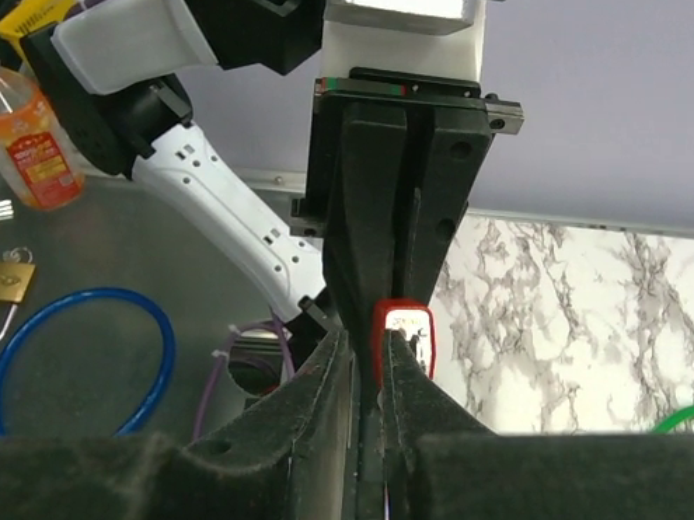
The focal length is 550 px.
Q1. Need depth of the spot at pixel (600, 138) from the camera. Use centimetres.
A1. 70.0 centimeters

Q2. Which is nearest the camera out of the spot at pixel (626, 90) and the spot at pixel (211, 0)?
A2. The spot at pixel (211, 0)

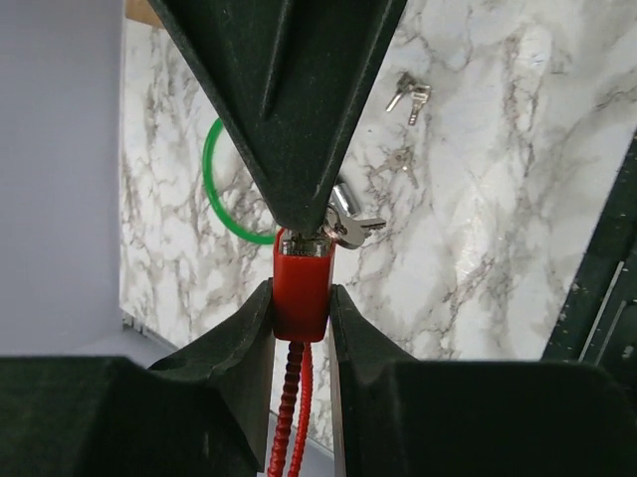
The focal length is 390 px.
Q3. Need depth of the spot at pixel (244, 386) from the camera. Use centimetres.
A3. 8.5 centimeters

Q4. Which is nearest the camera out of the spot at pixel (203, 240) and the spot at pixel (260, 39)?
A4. The spot at pixel (260, 39)

